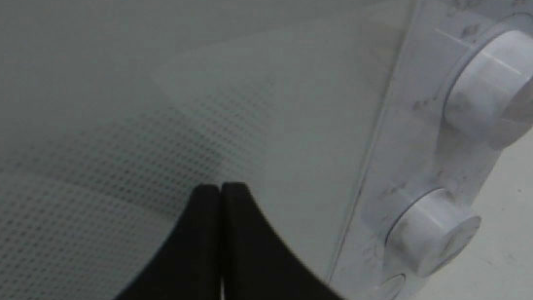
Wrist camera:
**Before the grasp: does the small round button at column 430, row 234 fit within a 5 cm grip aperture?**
yes

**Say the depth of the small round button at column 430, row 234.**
188 mm

